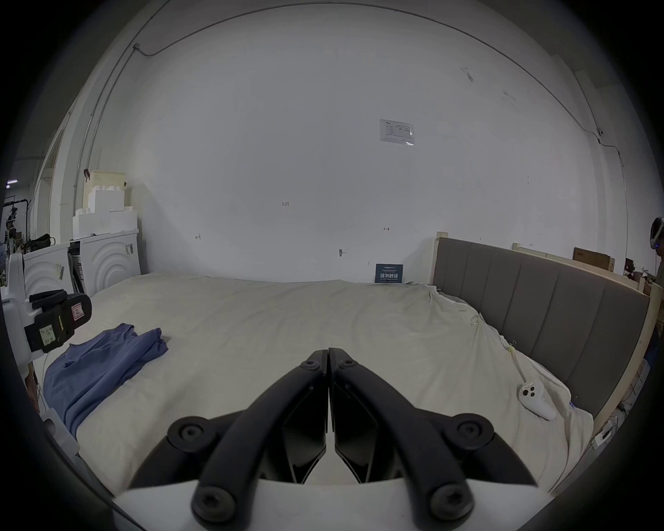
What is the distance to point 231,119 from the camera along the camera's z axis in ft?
3.189

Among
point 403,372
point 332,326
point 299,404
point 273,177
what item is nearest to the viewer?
point 299,404

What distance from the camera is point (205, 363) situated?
1.281 ft

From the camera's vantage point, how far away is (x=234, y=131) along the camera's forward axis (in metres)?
0.993

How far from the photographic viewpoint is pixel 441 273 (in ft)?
3.220

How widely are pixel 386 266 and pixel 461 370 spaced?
84.1 cm

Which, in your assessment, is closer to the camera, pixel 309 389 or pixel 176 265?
pixel 309 389

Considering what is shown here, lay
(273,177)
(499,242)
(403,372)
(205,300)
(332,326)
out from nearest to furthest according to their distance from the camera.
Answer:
(403,372) < (332,326) < (205,300) < (273,177) < (499,242)

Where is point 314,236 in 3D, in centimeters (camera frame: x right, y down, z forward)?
(-10.3, -17.1, 114.6)

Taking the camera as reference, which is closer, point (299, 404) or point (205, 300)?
point (299, 404)

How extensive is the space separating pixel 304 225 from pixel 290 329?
0.688 metres

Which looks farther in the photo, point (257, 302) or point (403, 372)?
point (257, 302)

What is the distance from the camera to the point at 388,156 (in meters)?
1.042

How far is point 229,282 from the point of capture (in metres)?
1.022

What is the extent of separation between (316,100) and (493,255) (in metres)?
1.291

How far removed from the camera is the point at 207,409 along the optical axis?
0.269 meters

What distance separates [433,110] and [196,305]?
1792 mm

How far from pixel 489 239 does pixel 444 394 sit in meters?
1.315

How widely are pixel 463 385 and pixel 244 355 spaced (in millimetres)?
552

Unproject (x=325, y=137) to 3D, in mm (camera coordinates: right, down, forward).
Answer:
(-43, -770, 1020)

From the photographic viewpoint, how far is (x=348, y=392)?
0.072 metres

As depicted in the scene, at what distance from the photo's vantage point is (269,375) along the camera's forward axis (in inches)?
15.68

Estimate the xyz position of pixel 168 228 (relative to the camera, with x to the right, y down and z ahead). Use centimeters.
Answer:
(-122.7, -28.0, 112.2)
